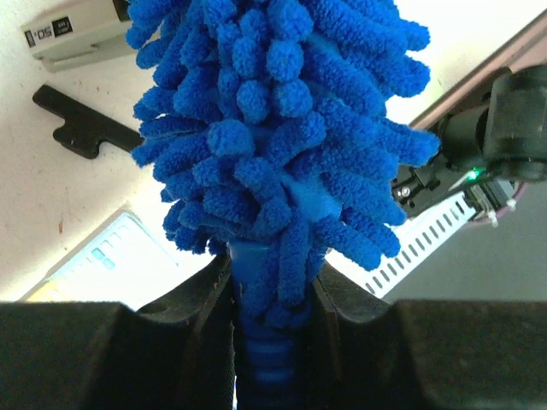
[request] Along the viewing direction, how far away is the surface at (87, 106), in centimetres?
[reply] 31.0 centimetres or so.
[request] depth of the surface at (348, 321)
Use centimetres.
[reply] Its depth is about 5.6 centimetres.
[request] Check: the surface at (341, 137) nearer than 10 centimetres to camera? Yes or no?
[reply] yes
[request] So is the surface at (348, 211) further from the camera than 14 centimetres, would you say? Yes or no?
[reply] no
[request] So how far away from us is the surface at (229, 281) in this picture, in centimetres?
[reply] 9.9 centimetres, roughly.
